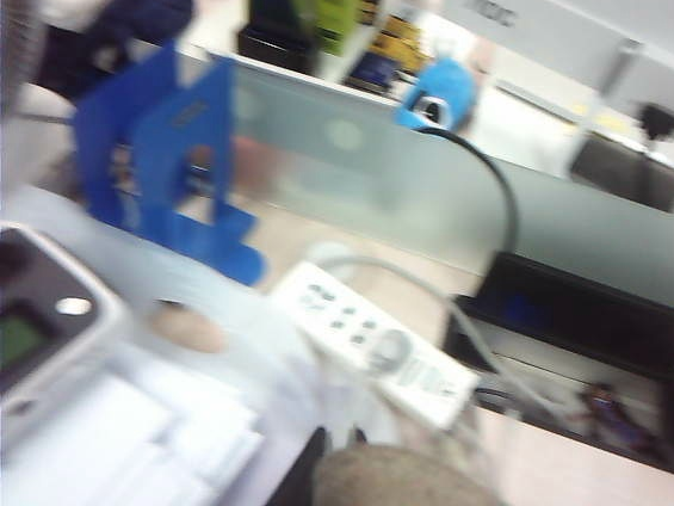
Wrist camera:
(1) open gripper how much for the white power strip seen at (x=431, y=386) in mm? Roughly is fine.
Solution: 60 millimetres
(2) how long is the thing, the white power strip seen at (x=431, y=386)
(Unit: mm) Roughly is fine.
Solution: 202 millimetres
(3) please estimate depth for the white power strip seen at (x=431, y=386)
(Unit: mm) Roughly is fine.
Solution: 468 millimetres
